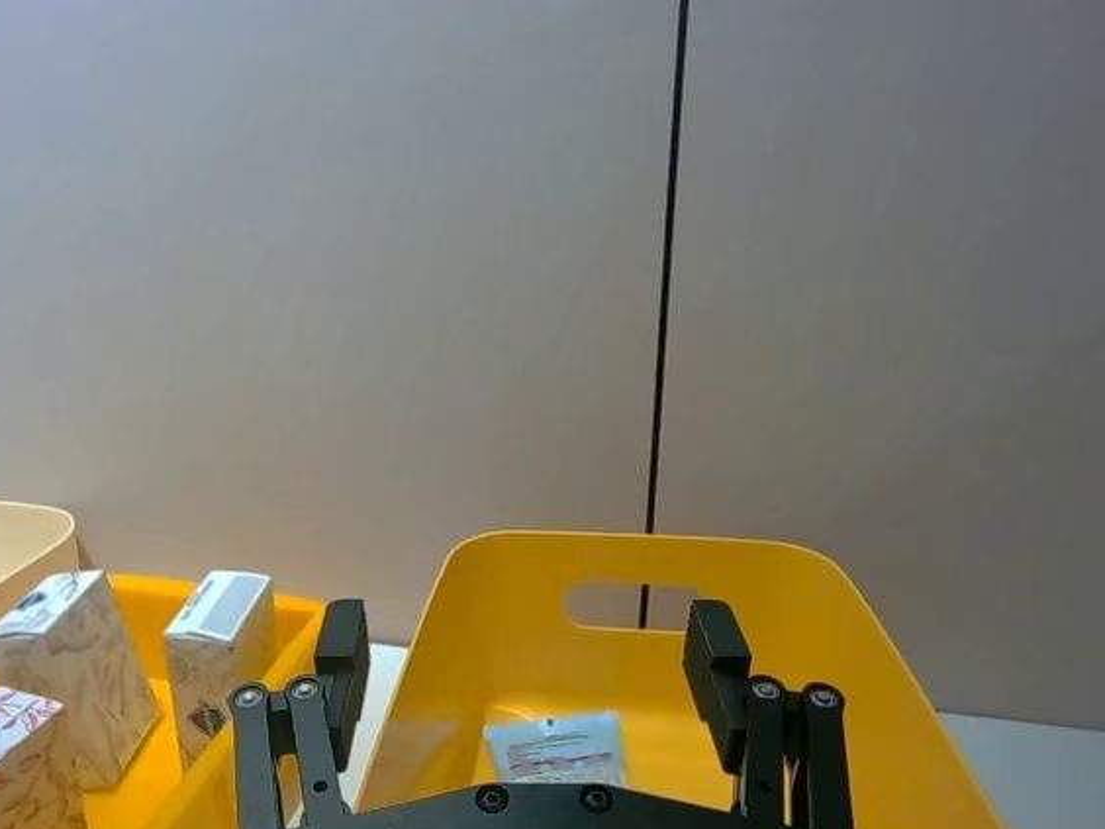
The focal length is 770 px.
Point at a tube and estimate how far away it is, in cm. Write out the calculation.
Position in the image: (557, 749)
Opposite edges: (492, 758), (621, 748)
Apparent size = sqrt((621 - 492)^2 + (758 - 748)^2) = 129 px
True size: about 7.3 cm
Distance from the camera = focal length * true size / apparent size = 770 * 7.3 / 129 = 43.6 cm
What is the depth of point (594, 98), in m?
0.376
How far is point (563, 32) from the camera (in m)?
0.368
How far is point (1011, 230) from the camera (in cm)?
35.5
